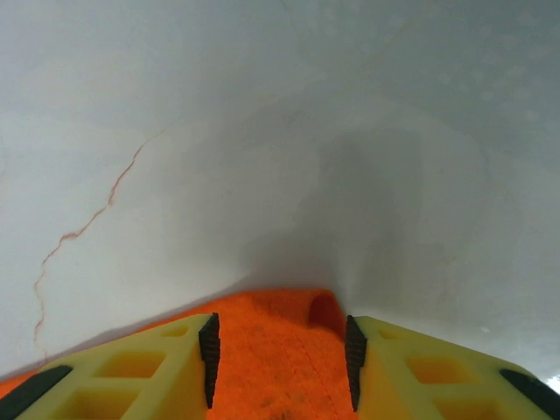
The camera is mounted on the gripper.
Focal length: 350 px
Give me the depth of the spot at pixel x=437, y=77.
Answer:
It's 9.2 cm away.
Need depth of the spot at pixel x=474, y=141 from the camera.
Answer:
It's about 9.1 cm away.
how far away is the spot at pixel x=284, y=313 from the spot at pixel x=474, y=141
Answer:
About 7.4 cm apart.
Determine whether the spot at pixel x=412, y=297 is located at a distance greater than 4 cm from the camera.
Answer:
yes
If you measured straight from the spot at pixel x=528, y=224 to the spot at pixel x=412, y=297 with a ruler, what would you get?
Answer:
About 3.6 cm apart.
